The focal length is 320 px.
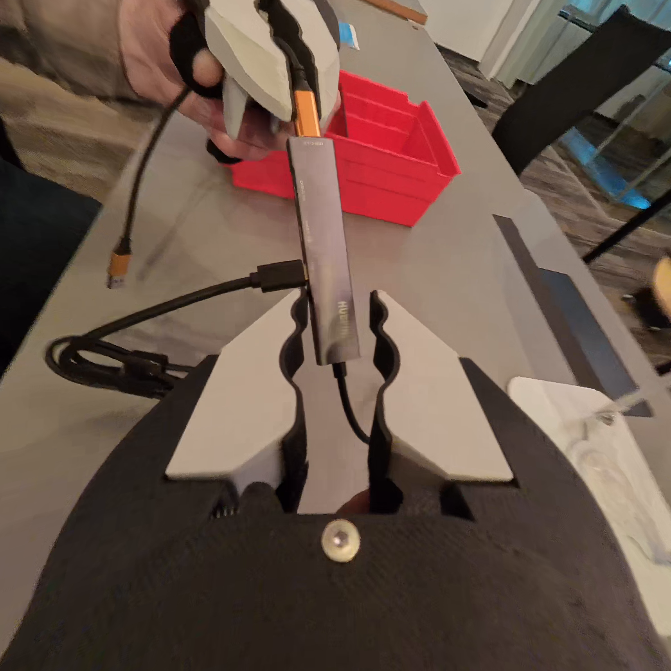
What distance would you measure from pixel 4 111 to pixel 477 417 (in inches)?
81.09

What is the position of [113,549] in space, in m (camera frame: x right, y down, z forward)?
(-0.036, 0.035, 0.054)

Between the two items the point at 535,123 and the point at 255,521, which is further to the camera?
the point at 535,123

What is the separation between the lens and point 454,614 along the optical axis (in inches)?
1.72

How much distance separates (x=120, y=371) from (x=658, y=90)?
6.14 meters

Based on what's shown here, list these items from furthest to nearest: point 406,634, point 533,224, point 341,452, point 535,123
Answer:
point 535,123 → point 533,224 → point 341,452 → point 406,634

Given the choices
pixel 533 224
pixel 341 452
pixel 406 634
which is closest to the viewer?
pixel 406 634

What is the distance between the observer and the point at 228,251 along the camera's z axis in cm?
34.6

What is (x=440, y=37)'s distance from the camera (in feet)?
12.84

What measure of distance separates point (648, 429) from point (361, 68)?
0.99 meters

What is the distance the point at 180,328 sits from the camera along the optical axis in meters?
0.28

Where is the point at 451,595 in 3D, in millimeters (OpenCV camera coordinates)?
(16, 36, 45)

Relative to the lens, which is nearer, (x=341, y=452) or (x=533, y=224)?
(x=341, y=452)

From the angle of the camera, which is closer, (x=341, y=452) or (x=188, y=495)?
(x=188, y=495)

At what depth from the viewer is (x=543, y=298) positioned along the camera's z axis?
487mm

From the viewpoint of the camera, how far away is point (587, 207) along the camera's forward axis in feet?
8.71

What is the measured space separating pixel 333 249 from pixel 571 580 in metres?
0.13

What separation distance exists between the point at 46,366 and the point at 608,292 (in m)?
2.65

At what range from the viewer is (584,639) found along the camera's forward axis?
0.137 feet

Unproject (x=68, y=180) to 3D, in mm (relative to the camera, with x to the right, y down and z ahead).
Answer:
(-1015, -594, 1191)

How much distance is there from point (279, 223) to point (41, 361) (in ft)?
0.88

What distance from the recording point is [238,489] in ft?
0.21

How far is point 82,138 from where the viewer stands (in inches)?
52.10
